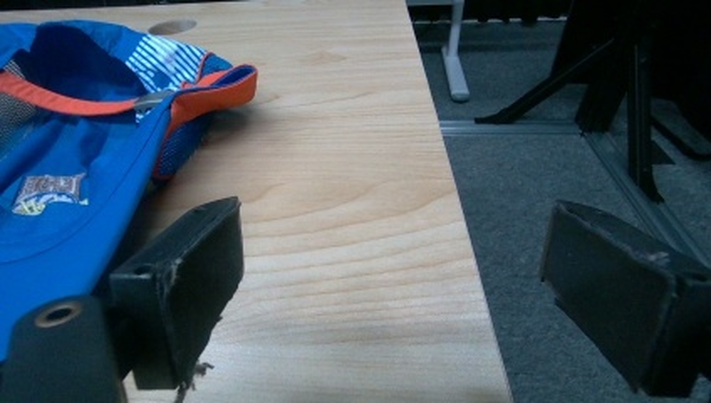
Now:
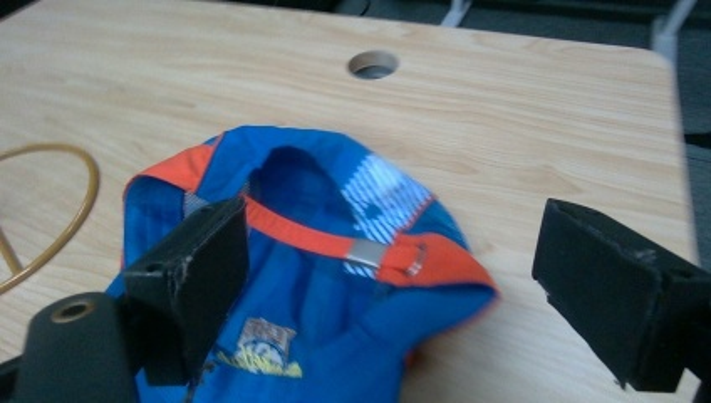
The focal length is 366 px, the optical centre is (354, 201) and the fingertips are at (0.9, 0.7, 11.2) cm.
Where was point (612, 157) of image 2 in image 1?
[368, 40]
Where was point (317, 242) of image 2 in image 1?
[105, 108]
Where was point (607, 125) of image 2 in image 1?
[363, 27]
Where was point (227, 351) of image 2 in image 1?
[3, 209]
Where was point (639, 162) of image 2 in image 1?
[386, 39]
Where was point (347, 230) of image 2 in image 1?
[137, 96]
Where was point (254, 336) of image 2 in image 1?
[37, 191]
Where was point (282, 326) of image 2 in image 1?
[71, 175]
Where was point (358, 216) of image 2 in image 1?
[148, 85]
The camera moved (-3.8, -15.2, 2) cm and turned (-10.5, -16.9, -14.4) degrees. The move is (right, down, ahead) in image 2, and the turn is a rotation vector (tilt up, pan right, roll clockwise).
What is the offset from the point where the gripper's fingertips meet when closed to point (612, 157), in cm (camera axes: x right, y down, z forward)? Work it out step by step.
Match in image 1: (368, 40)
Lens distortion: small
With the camera's turn undone = (368, 40) rotated by (10.5, 16.9, 14.4) degrees = (546, -40)
Disparity in y = -40 − 157 = -197 px
Pixels from centre = -40 − 201 = -241 px
Depth = (focal length × move down − pixels from centre × move ahead) / disparity = (366 × (-15.2) − (-241) × 2) / (-197) = (-5563.2 − (-482)) / (-197) = -5081.2 / (-197) = 25.8 cm
Right of the camera ≈ 18.4 cm
Down from the camera ≈ -3.1 cm
Offset = (right, down, depth) − fingertips = (18.4, -3.1, 25.8) − (0.9, 0.7, 11.2) = (17.5, -3.8, 14.6) cm
Would the fingertips close on that exact spot? no
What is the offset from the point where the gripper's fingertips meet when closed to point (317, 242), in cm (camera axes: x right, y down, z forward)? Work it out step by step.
Match in image 1: (105, 108)
Lens distortion: small
With the camera's turn undone = (105, 108) rotated by (10.5, 16.9, 14.4) degrees = (263, 6)
Disparity in y = 6 − 242 = -236 px
Pixels from centre = 6 − 201 = -195 px
Depth = (focal length × move down − pixels from centre × move ahead) / disparity = (366 × (-15.2) − (-195) × 2) / (-236) = (-5563.2 − (-390)) / (-236) = -5173.2 / (-236) = 21.9 cm
Right of the camera = (x − centre x) × depth / focal length = (317 − 354) × 21.9 / 366 = -2.2 cm
Down from the camera = (y − centre y) × depth / focal length = (242 − 201) × 21.9 / 366 = 2.5 cm
Offset = (right, down, depth) − fingertips = (-2.2, 2.5, 21.9) − (0.9, 0.7, 11.2) = (-3.1, 1.8, 10.7) cm
Would the fingertips close on that exact spot? no
